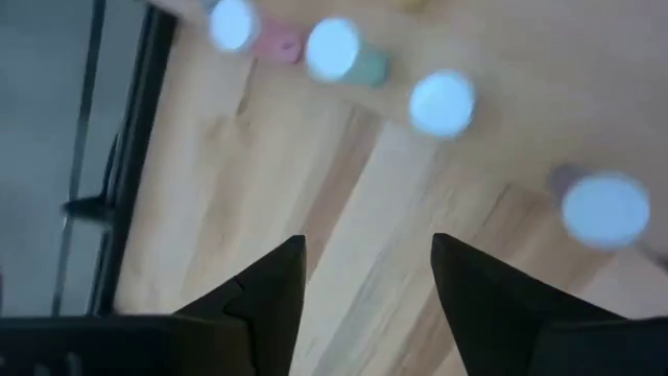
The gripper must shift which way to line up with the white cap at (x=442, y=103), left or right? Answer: Right.
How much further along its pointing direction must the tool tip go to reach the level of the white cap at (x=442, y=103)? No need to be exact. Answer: About 0.05 metres.
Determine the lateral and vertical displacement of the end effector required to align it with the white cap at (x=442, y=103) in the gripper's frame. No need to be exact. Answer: 0.03 metres to the right; 0.04 metres up.
